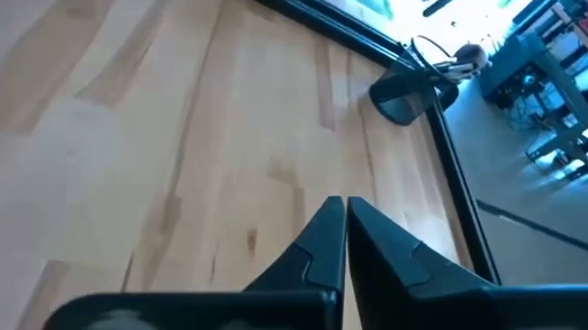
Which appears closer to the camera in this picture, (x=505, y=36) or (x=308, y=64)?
(x=308, y=64)

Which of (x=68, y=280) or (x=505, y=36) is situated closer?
(x=68, y=280)

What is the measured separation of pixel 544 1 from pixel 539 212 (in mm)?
2264

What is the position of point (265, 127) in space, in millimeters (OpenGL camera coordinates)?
(-29, 40, -386)

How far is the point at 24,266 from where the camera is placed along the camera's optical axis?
0.223 metres

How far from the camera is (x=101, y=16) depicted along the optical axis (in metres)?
0.361

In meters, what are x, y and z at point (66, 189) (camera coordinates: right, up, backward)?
(-0.154, -0.016, -0.258)

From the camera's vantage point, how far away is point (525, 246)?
6.852 feet

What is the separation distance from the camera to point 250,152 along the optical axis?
35.6 cm

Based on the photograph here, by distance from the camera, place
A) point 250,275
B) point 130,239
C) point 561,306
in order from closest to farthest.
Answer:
point 561,306, point 130,239, point 250,275

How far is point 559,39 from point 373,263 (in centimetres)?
410.8

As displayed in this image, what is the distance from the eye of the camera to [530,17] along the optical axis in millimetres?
3442

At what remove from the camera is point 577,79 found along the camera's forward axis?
298.8 centimetres

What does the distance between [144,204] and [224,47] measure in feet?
0.735

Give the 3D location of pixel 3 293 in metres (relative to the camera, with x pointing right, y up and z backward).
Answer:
(-0.160, -0.071, -0.213)

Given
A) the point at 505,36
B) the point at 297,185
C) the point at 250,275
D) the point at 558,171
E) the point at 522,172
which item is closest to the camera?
the point at 250,275

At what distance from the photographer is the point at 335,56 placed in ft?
1.785

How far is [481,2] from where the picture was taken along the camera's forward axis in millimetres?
4068

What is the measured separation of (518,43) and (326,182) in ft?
11.156

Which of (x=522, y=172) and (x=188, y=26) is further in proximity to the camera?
(x=522, y=172)

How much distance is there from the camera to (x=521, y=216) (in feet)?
7.445

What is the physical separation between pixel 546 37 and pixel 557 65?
0.625 meters

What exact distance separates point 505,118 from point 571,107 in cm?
52.3
